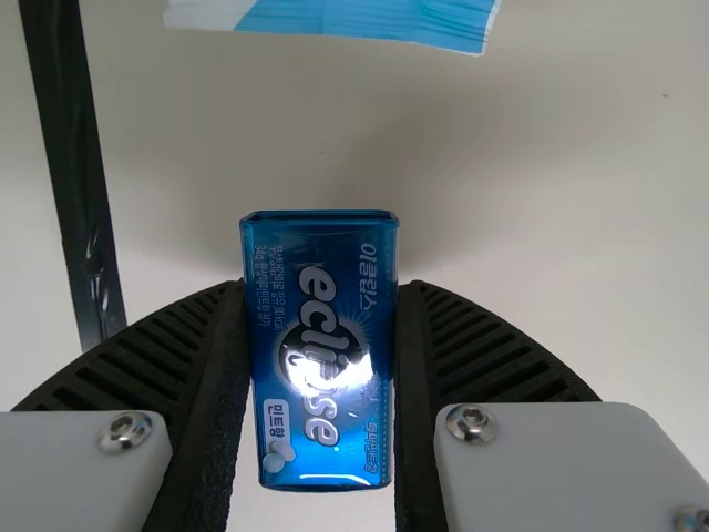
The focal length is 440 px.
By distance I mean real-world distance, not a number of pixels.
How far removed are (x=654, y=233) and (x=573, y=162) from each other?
0.138 feet

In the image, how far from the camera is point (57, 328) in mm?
160

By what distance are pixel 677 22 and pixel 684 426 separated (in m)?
0.154

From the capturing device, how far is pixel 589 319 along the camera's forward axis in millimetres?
166

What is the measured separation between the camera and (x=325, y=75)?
143 mm

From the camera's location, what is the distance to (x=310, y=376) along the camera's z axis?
0.110 meters

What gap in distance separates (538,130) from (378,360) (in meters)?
0.099

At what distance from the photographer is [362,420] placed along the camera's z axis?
11.2 cm

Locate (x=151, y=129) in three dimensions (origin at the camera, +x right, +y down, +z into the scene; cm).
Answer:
(-6.8, -4.6, 14.5)

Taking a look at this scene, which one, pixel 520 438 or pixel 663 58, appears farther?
pixel 663 58

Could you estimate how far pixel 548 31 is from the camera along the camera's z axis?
0.465 feet

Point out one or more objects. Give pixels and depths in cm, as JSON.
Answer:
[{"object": "blue box", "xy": [324, 388], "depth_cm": 11.1}]

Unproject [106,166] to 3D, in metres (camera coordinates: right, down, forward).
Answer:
(-0.085, -0.034, 0.147)

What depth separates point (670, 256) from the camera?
0.161m

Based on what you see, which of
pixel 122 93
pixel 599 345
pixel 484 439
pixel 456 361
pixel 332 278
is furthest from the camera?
pixel 599 345

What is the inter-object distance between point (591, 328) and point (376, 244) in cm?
11.0

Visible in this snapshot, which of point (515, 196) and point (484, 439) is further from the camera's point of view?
point (515, 196)

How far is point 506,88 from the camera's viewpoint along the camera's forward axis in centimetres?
14.5
